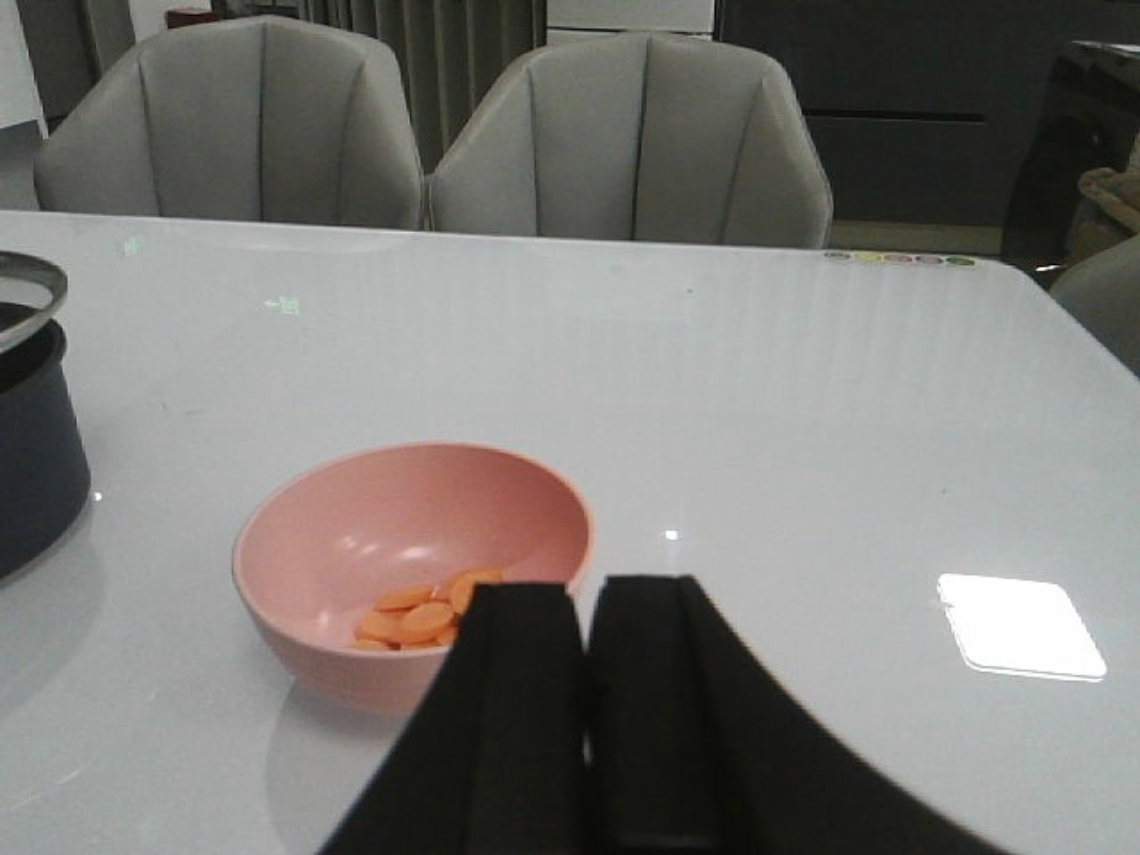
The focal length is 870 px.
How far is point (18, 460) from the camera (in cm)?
37.5
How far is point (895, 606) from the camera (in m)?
0.38
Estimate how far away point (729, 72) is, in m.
1.01
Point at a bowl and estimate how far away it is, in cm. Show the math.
Position in the image: (378, 521)
Edges: (272, 651), (534, 463)
Size in pixels = sqrt((534 - 272)^2 + (651 - 463)^2) = 322 px
Real size: about 13.2 cm
Distance from the camera = focal length * real size / size in pixels = 870 * 13.2 / 322 = 35.7 cm
